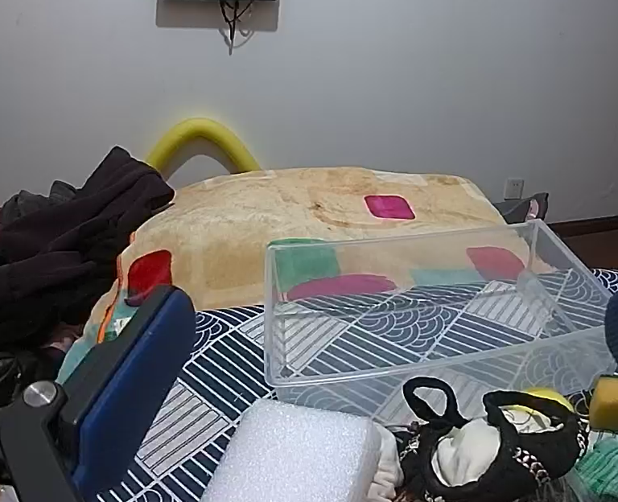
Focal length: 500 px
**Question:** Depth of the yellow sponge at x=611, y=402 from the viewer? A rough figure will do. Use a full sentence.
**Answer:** The yellow sponge at x=611, y=402 is at a depth of 29 cm.

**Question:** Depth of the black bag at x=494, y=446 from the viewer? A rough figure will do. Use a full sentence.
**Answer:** The black bag at x=494, y=446 is at a depth of 23 cm.

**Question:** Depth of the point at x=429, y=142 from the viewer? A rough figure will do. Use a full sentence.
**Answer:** The point at x=429, y=142 is at a depth of 182 cm.

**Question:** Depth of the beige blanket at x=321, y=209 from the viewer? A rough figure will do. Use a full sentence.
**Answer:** The beige blanket at x=321, y=209 is at a depth of 91 cm.

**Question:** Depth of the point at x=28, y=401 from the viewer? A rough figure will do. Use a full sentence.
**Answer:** The point at x=28, y=401 is at a depth of 8 cm.

